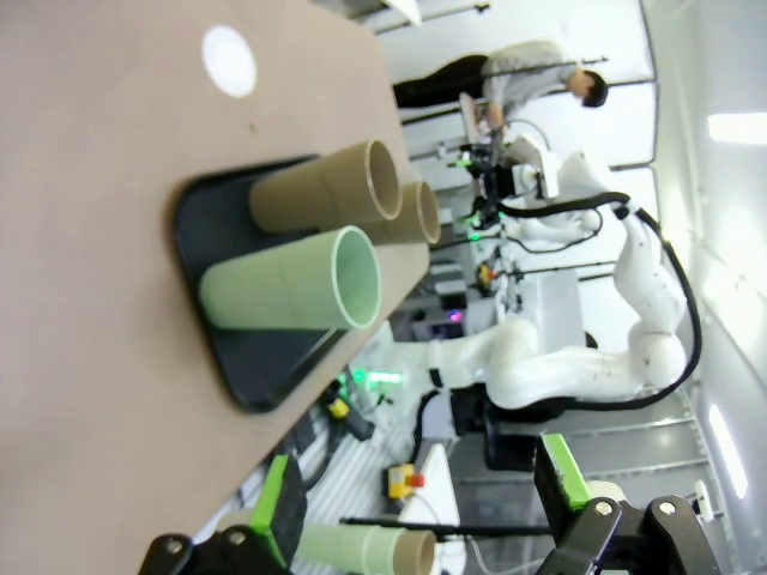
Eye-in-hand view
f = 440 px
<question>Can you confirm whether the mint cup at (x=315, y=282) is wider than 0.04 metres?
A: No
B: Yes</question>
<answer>B: Yes</answer>
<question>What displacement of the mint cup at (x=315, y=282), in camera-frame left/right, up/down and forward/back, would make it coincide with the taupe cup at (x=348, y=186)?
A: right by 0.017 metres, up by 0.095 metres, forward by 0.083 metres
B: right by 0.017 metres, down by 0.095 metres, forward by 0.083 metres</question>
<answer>A: right by 0.017 metres, up by 0.095 metres, forward by 0.083 metres</answer>
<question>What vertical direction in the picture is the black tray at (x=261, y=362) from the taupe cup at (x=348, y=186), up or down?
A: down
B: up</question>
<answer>A: down</answer>
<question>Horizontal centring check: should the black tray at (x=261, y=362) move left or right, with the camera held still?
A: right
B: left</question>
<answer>A: right</answer>
